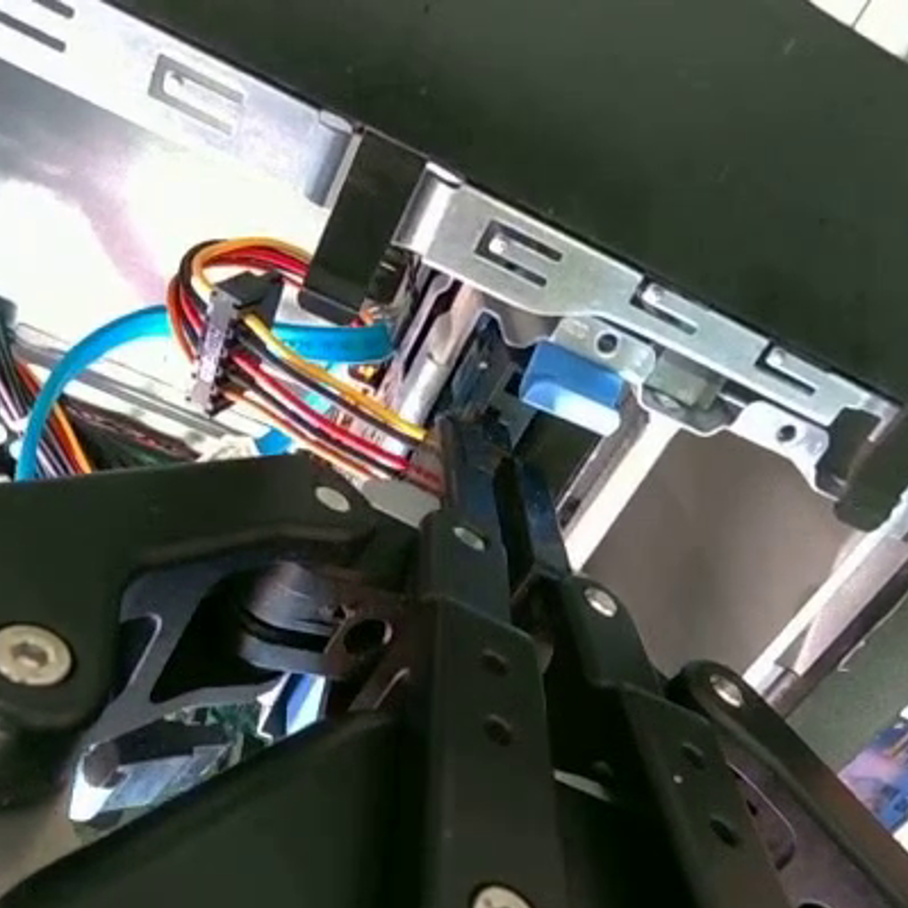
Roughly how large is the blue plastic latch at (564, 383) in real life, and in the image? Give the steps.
Physical size ≈ 1.5 cm
Edges: (529, 369), (617, 406)
Size in the image = √((617 - 529)² + (406 - 369)²) = 95 px
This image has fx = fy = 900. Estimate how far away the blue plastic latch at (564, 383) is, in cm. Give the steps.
Depth = focal length × physical size / size in the image = 900 × 1.5 / 95 = 14.2 cm
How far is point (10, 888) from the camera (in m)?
0.065
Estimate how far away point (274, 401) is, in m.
0.154
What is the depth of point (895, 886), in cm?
9.3
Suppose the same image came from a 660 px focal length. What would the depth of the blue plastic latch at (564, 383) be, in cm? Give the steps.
Depth = focal length × physical size / size in the image = 660 × 1.5 / 95 = 10.4 cm
